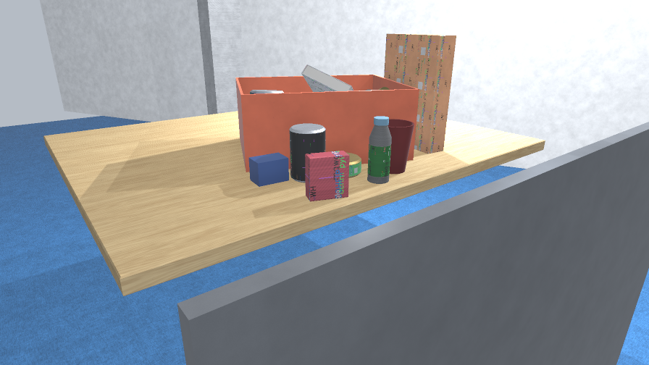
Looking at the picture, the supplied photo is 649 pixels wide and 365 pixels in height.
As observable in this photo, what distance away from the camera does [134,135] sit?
3.973 ft

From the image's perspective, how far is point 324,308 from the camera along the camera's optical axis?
1.046 ft

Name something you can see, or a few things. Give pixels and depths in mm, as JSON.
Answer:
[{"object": "bottle", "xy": [379, 151], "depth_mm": 826}, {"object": "box", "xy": [327, 175], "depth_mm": 755}, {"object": "block", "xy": [269, 169], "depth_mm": 832}, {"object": "can", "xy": [303, 145], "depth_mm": 822}]

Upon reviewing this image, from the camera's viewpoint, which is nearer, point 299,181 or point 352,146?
point 299,181

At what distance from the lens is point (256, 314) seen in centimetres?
27.7

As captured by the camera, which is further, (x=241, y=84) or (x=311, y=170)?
(x=241, y=84)

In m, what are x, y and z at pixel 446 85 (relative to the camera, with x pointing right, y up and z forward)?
(0.298, 0.236, 1.008)

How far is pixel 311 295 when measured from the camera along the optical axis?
1.003 feet

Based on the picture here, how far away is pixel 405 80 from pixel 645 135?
1.745 ft

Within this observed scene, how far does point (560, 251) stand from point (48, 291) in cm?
179.0

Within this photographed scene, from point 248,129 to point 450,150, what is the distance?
1.756 feet

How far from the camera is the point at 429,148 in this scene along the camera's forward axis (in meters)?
1.047

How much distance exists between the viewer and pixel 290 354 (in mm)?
310

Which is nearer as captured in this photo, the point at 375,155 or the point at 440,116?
the point at 375,155

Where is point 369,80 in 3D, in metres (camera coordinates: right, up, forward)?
(0.133, 0.300, 1.209)

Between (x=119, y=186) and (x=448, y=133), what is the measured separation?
0.905 metres

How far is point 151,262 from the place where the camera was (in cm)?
56.7

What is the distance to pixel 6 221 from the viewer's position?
7.210 ft
